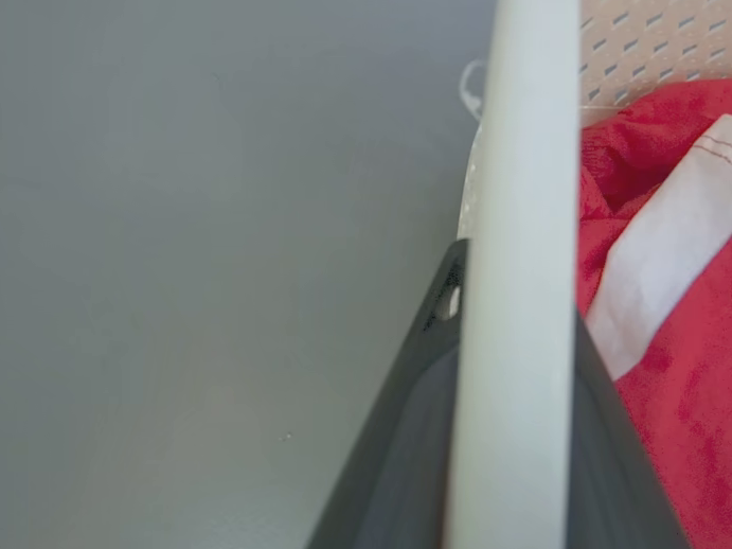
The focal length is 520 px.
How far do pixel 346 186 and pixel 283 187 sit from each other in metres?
0.024

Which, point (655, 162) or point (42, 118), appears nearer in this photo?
point (655, 162)

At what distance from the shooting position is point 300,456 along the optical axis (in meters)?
0.206

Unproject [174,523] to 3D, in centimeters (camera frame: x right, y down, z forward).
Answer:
(-6.5, 8.6, 20.3)

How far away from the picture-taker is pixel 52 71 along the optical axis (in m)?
0.200

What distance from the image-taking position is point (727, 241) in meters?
0.130

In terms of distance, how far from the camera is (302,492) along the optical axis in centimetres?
20.6

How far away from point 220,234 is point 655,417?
0.518 feet

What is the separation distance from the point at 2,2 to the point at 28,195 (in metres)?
0.070

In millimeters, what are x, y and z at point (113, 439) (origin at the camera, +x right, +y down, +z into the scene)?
(-84, 56, 202)

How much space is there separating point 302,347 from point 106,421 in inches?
2.68

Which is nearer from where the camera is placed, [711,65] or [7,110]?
[711,65]

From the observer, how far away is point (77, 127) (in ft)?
0.659

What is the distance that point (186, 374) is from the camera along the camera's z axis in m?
0.204

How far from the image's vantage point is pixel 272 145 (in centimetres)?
20.6

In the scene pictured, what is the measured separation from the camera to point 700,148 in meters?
0.139

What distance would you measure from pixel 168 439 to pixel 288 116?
12.4cm

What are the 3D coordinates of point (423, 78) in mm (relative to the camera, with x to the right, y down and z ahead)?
(23, -81, 210)

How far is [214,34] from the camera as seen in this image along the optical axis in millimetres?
204

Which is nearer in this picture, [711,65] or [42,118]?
[711,65]

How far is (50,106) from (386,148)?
118 mm
